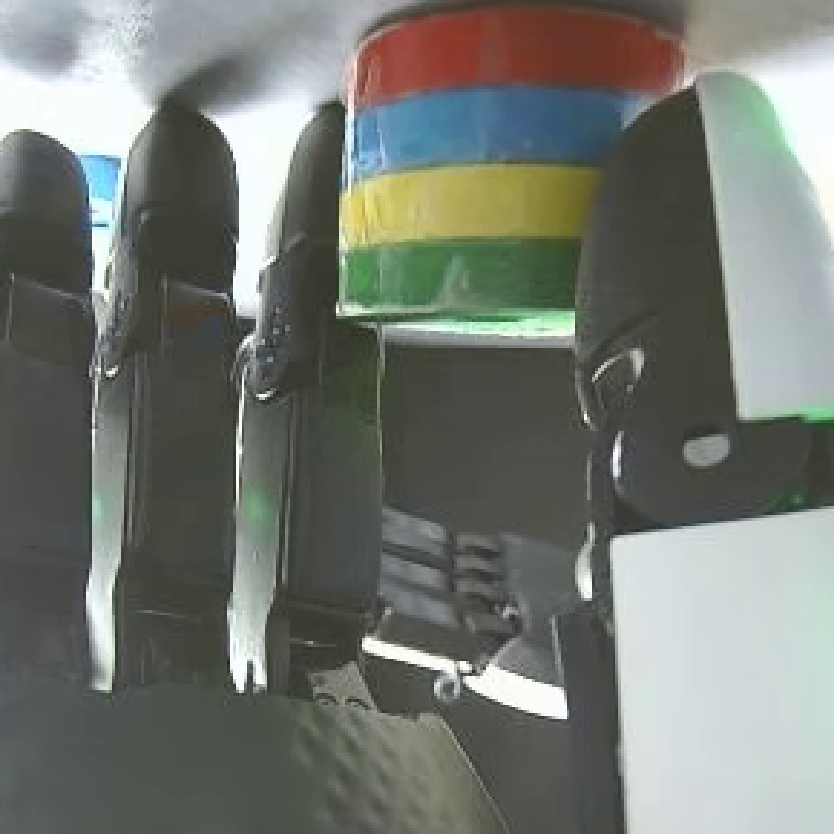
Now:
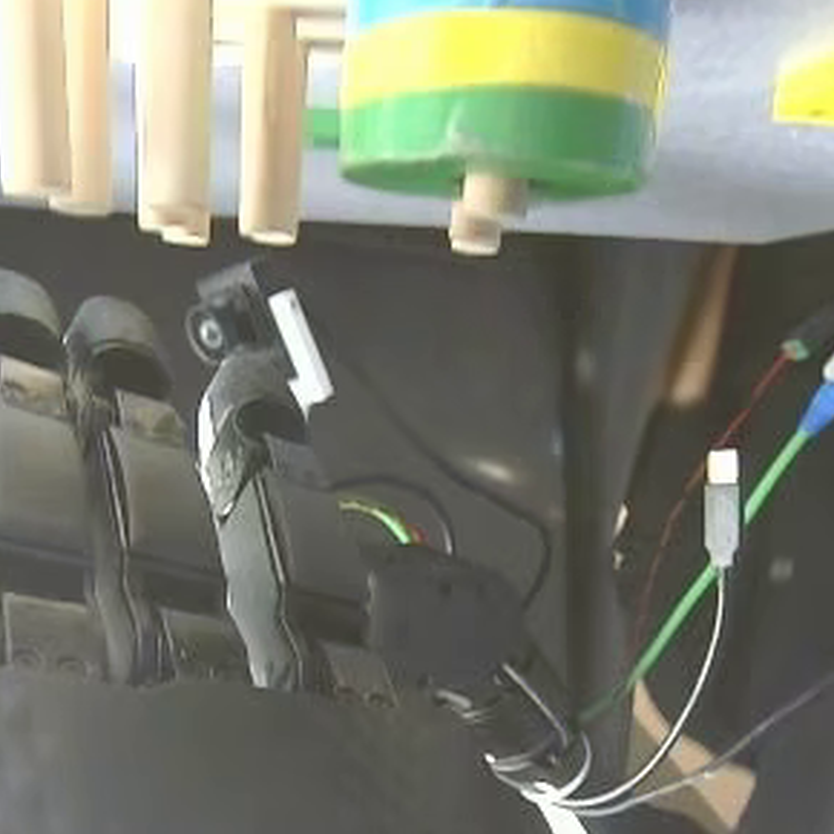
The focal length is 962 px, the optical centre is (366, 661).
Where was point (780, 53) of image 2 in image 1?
out of view
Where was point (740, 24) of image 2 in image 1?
out of view
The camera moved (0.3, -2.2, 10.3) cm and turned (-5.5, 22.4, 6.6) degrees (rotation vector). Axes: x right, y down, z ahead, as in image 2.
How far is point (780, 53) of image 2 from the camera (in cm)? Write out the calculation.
In image 1: out of view, so can't triangulate
Estimated depth ≈ 22.4 cm
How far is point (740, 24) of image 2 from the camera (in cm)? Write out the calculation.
In image 1: out of view, so can't triangulate
Estimated depth ≈ 20.5 cm
